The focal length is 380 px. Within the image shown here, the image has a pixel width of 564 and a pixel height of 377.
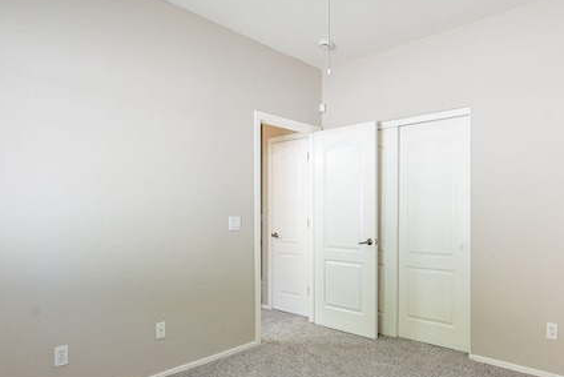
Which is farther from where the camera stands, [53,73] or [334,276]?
[334,276]

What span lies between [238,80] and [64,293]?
6.89ft

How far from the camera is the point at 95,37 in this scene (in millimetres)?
2717

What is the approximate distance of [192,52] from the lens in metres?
3.20

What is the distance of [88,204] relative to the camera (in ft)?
8.54

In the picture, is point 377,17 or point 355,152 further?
point 355,152

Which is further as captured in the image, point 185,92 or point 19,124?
point 185,92

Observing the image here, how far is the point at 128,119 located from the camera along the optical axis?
282cm

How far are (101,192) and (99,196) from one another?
0.10ft

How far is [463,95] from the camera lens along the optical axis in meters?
3.06

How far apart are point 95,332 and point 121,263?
0.46 meters

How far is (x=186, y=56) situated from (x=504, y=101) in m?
2.49

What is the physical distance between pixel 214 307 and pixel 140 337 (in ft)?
1.98

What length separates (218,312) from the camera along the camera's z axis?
10.4 ft

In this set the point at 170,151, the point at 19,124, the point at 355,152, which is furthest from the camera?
the point at 355,152

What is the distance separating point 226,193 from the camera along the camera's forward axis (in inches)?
130

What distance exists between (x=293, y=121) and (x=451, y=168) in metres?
1.61

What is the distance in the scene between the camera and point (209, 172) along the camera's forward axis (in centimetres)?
322

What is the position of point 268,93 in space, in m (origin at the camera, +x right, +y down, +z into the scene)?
(-0.10, -0.87, 3.69)

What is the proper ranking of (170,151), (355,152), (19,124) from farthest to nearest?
(355,152)
(170,151)
(19,124)

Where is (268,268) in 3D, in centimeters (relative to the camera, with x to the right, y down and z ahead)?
(-15, 102, 479)

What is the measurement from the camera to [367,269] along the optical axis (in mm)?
3499

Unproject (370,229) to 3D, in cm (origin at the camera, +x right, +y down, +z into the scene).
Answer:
(86, 40, 351)
